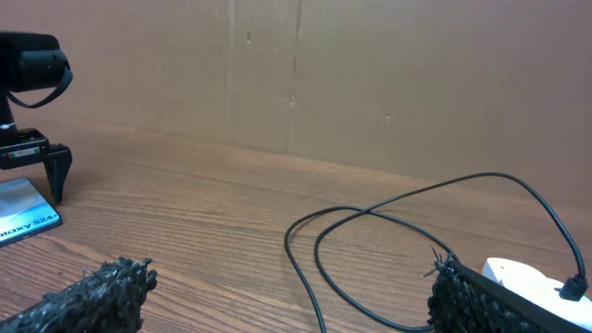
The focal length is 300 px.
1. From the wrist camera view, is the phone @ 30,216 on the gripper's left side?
Yes.
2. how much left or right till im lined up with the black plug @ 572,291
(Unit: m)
Right: 0.247 m.
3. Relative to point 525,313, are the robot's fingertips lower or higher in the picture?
Higher.
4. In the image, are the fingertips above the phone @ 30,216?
No.
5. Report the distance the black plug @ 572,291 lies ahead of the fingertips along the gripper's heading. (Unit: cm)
12.5 cm.
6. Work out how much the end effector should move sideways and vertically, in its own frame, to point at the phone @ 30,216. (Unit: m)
Left: 0.342 m and down: 0.149 m.
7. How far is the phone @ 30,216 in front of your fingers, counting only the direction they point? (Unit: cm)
24.8 cm.
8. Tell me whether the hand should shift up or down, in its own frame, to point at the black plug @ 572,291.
Down.
